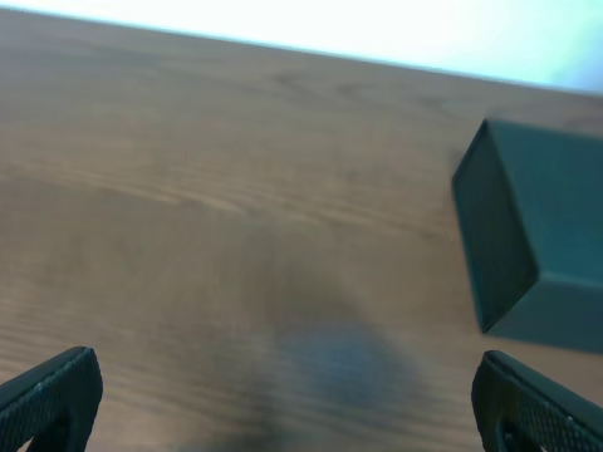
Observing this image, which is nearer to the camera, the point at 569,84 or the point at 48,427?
the point at 48,427

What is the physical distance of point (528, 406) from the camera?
7.6 centimetres

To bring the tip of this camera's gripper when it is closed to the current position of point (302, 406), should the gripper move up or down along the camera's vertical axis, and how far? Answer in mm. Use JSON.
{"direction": "down", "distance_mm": 84}

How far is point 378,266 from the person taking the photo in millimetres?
353

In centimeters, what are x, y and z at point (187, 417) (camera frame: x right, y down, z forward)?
(-7.1, 12.0, 25.1)

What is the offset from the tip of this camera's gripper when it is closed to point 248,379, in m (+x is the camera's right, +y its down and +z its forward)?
(-0.031, 0.069, 0.177)

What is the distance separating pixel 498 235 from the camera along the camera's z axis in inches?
12.67

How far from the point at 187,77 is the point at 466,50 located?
16.51 inches

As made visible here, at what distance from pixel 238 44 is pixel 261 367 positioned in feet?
1.620

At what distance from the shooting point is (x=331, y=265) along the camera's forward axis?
34.7 cm

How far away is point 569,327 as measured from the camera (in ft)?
0.977

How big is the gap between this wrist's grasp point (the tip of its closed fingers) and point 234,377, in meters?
0.194

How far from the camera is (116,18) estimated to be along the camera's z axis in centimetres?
61.8

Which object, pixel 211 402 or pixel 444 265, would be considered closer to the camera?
pixel 211 402

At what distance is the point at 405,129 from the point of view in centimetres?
50.1

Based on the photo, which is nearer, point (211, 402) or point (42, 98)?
point (211, 402)

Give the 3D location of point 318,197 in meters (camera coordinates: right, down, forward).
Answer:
(0.016, -0.028, 0.400)

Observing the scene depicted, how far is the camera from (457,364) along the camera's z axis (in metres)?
0.301

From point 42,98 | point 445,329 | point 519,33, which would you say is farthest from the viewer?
point 519,33

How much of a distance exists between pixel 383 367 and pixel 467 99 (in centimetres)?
42.8

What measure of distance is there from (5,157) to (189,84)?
8.83 inches

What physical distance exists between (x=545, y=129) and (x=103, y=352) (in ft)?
1.347

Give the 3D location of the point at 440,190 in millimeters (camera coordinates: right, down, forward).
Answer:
(145, -37, 433)

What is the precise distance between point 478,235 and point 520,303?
8.6cm

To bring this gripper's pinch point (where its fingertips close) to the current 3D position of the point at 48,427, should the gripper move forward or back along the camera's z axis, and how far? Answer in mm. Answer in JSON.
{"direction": "back", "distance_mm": 19}

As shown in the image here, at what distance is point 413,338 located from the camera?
1.017ft

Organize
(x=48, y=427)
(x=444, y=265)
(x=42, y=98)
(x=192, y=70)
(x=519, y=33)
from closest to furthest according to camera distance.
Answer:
(x=48, y=427) → (x=444, y=265) → (x=42, y=98) → (x=192, y=70) → (x=519, y=33)
